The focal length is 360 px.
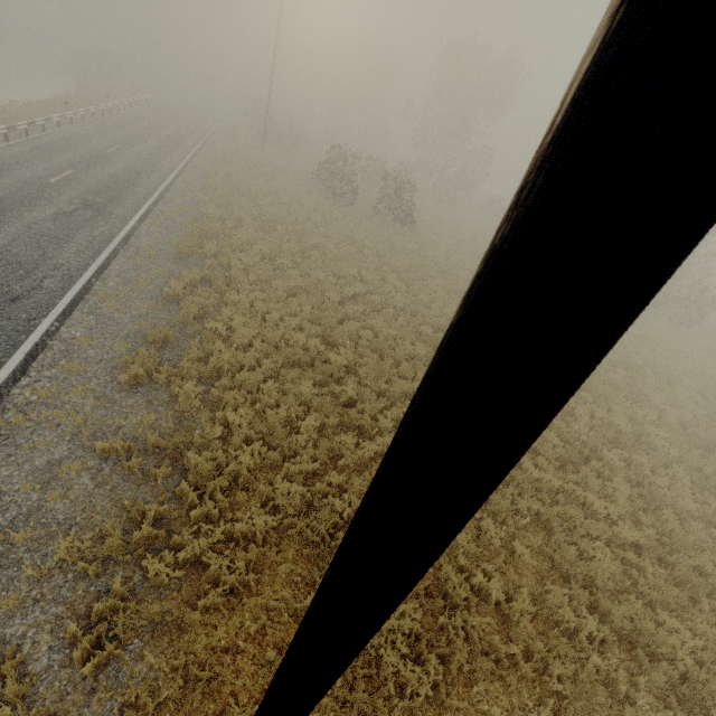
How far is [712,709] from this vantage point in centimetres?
558

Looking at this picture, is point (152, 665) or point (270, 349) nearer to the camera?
point (152, 665)

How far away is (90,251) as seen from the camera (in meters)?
11.7

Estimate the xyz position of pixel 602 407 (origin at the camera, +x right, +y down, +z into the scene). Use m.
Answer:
(8.48, 1.73, 12.41)

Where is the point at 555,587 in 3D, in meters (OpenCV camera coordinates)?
(3.63, 4.22, 6.57)

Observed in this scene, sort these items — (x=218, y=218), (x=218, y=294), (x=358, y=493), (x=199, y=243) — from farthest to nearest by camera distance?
(x=218, y=218) → (x=199, y=243) → (x=218, y=294) → (x=358, y=493)

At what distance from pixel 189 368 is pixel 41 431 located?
275 cm

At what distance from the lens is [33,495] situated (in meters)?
5.71

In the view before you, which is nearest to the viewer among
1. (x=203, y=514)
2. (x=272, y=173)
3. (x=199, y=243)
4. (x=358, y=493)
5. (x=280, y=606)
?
(x=280, y=606)

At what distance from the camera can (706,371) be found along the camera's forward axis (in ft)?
58.9

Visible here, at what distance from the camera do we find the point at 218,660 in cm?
486

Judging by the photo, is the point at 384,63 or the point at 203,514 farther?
the point at 384,63

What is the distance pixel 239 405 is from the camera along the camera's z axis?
830 cm

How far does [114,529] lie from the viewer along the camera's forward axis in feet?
18.4

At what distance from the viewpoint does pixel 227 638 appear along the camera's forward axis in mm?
5070

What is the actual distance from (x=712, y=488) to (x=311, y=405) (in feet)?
38.1

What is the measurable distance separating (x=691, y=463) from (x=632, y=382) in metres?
4.39

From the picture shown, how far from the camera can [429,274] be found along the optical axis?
19234 mm

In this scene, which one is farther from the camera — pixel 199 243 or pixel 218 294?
pixel 199 243

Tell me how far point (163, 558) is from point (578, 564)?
7424 millimetres

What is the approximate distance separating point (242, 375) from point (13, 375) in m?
4.41

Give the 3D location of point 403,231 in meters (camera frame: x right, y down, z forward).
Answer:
(3.08, -8.62, 24.31)
